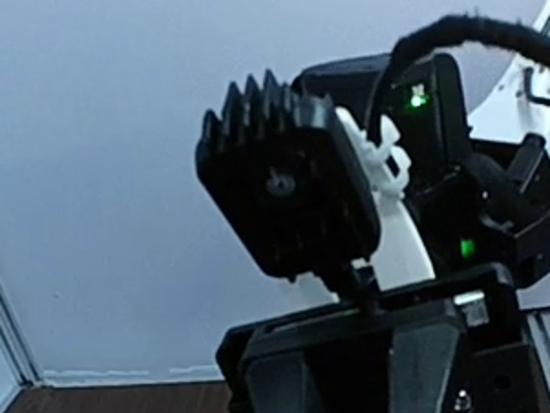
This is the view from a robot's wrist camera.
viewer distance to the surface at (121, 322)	822 millimeters
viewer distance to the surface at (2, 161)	767 millimeters
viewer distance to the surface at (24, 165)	763 millimeters
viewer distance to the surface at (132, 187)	744 millimeters
